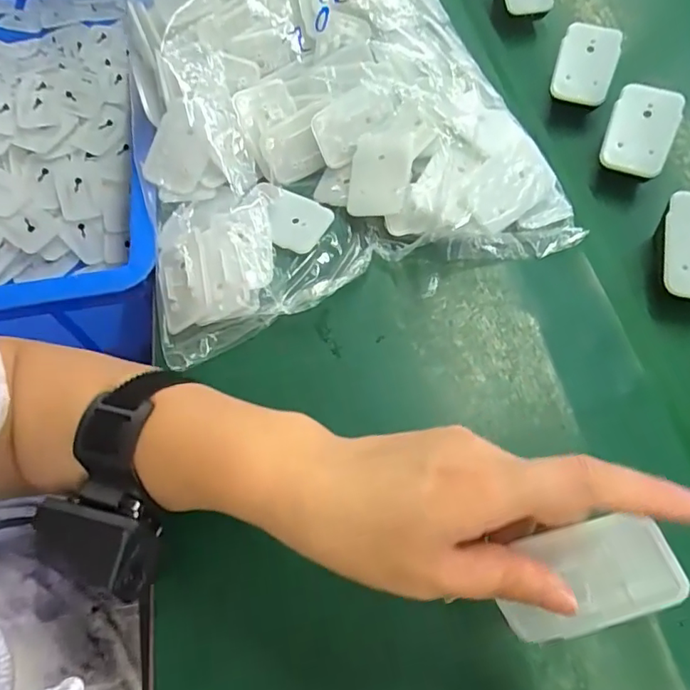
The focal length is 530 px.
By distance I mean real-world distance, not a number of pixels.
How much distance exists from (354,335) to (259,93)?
189mm

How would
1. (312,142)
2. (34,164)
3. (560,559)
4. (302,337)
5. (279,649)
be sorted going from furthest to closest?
(34,164), (312,142), (302,337), (279,649), (560,559)

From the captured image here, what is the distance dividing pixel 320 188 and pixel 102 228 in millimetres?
266

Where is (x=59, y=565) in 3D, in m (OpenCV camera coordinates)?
(-0.185, 0.141, 0.351)

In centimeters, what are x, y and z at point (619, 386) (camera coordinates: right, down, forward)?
(16.1, 2.3, 31.8)

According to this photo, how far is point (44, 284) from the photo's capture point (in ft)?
1.143

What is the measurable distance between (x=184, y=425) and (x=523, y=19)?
436 mm

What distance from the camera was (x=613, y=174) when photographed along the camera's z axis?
14.91 inches

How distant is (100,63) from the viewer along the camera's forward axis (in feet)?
1.899

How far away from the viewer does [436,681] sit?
27.8cm

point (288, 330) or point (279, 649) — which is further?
point (288, 330)

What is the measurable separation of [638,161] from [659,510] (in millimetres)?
267

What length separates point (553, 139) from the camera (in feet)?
1.354

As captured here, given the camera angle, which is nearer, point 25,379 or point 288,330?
point 25,379

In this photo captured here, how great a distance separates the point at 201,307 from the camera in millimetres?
336

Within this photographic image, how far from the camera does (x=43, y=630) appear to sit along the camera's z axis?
30.2 cm

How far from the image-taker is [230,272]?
33.3 centimetres

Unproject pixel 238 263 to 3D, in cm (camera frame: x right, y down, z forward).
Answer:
(-6.8, -5.3, 33.3)

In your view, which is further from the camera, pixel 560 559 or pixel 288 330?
pixel 288 330

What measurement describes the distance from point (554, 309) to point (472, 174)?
101 mm

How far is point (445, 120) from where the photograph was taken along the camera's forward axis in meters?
0.309

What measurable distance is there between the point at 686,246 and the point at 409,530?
0.259 m

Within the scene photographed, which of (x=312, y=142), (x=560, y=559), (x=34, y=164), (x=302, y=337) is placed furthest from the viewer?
(x=34, y=164)
